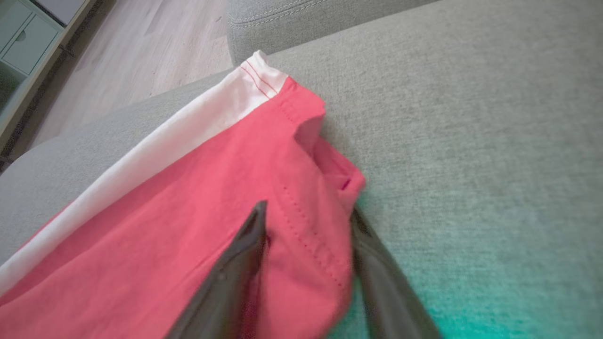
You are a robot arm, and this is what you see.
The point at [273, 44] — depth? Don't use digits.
Three hundred two millimetres

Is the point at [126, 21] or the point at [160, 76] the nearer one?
The point at [160, 76]

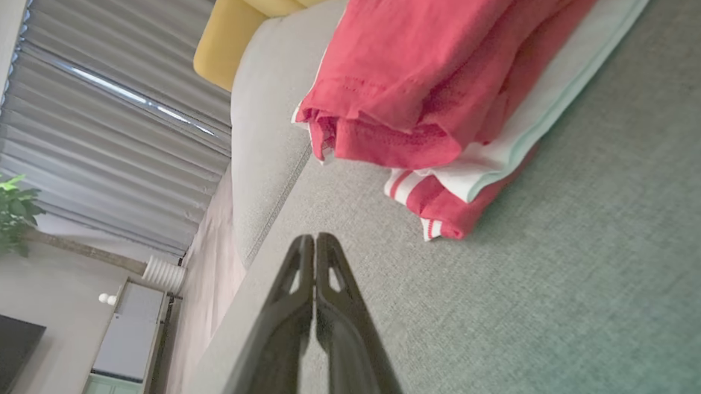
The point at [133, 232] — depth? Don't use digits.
Three thousand seven hundred twenty-two millimetres

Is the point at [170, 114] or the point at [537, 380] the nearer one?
The point at [537, 380]

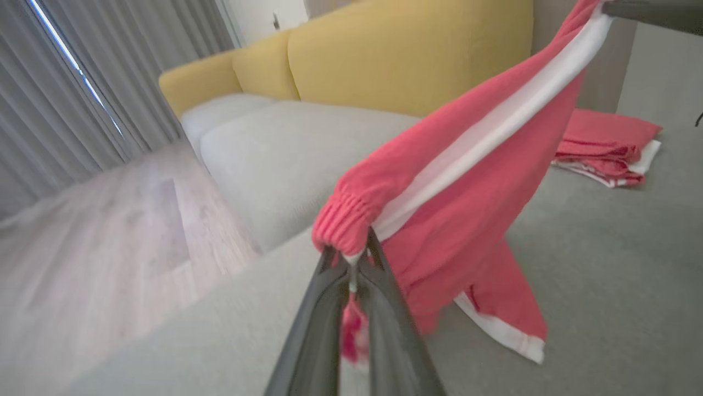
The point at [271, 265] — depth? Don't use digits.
Three hundred eighty-four millimetres

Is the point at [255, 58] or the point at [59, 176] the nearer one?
The point at [255, 58]

